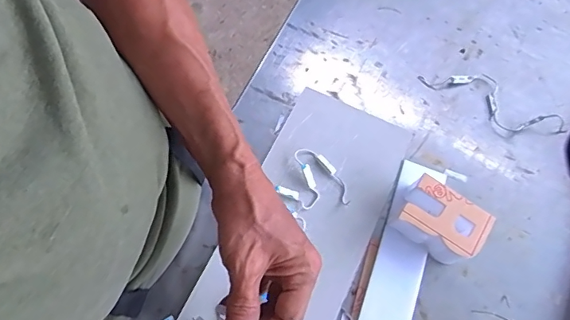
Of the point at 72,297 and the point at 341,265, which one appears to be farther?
the point at 341,265

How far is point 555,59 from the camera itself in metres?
0.595

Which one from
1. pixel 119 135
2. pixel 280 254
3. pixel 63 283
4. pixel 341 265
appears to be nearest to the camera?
pixel 63 283

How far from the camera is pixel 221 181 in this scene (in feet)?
1.148

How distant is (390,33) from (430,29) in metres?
0.053

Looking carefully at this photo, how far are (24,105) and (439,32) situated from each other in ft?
1.638

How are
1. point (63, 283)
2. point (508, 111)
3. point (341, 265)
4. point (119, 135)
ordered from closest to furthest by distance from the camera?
point (63, 283) → point (119, 135) → point (341, 265) → point (508, 111)

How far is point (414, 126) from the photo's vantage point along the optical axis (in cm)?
54.5

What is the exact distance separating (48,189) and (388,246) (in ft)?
1.125

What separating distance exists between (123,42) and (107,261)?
169mm

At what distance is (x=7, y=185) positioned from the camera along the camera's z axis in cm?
23.6

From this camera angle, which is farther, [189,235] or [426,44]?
[426,44]

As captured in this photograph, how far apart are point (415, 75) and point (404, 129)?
0.246 feet

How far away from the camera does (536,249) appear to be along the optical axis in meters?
0.501

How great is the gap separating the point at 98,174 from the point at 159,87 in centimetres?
10.8

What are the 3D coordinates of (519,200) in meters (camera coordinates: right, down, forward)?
(0.259, 0.044, 0.517)

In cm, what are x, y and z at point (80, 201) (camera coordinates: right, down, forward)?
(-11.3, 2.3, 26.0)

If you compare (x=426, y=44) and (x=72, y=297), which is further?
(x=426, y=44)

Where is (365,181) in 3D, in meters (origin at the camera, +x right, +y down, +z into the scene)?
(0.088, 0.023, 0.510)

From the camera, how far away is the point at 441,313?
0.469 meters

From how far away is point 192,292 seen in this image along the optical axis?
0.462 meters

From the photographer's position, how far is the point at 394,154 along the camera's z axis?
52.8 centimetres

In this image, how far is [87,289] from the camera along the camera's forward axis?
0.282m
